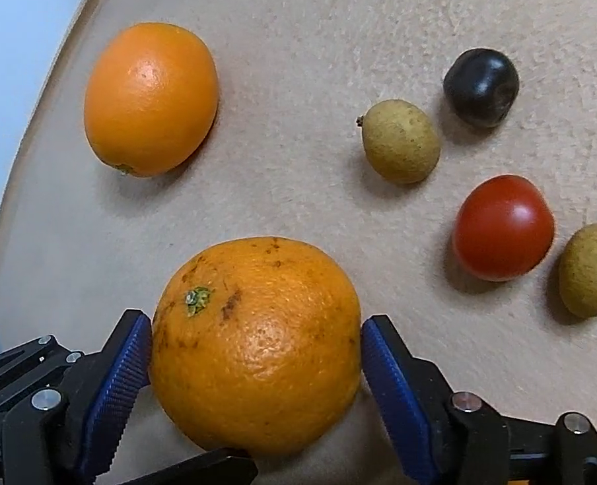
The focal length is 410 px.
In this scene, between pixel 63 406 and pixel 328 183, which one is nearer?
pixel 63 406

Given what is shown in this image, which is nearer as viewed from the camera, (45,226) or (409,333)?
(409,333)

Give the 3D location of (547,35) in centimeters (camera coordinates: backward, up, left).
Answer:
(-11.7, 7.4, -9.6)

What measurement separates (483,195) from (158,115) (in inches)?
5.07

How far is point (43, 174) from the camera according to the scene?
26.7 centimetres

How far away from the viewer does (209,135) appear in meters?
0.192

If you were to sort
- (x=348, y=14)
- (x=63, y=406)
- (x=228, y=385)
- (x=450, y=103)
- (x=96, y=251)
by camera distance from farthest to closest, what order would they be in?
(x=96, y=251) → (x=348, y=14) → (x=450, y=103) → (x=228, y=385) → (x=63, y=406)

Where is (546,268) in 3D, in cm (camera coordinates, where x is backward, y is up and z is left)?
(-11.7, -1.0, -8.2)

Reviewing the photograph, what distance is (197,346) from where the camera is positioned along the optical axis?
10.6 cm

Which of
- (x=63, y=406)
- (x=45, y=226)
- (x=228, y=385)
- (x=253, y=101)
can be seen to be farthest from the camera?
(x=45, y=226)

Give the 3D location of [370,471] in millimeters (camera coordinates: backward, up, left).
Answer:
(-135, -87, -29)

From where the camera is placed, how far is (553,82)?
0.384 ft

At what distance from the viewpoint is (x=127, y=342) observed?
0.320 feet

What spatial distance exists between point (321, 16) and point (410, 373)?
0.153 m

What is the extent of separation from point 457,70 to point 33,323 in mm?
312

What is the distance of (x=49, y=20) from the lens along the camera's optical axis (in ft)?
0.810

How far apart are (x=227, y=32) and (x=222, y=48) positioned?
0.034 feet

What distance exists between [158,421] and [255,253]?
0.125m

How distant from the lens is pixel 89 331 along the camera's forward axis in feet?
0.721

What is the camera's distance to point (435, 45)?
14.0 cm

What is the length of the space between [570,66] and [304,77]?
11.2 centimetres

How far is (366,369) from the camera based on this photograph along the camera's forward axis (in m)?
0.117

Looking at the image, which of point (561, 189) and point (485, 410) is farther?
point (561, 189)
